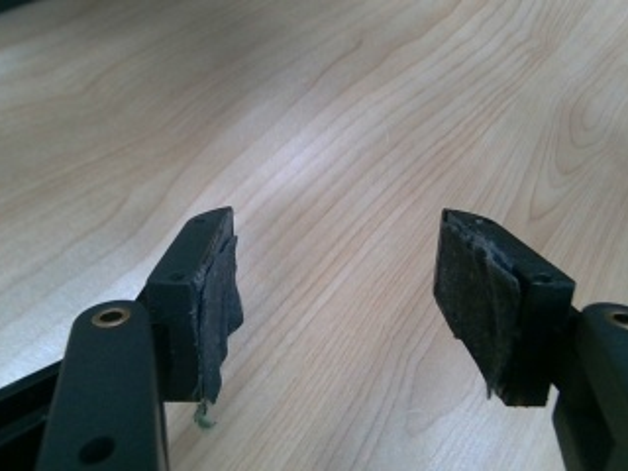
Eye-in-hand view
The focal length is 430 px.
1. How far apart are the spot at pixel (4, 222) and the spot at pixel (291, 69) in real space, point to point? (in centimetres) Leave out the unit.
14
2. Given the spot at pixel (320, 214) and the spot at pixel (291, 69), return the one farther from the camera.
spot at pixel (291, 69)
3. I'd like to know which is nearer the camera: the spot at pixel (334, 24) or the spot at pixel (4, 222).
spot at pixel (4, 222)
4. Please tell me the depth of the spot at pixel (99, 232) as seen from the camera. (in centimetres) Leave out the unit.
14
5. How much distance separates the camera from the spot at pixel (562, 91)? (in centimetres) Leave out the unit.
28
6. how far away is the spot at pixel (263, 242) from the camera in this shot
(in centimetres) Leave out the unit.
16
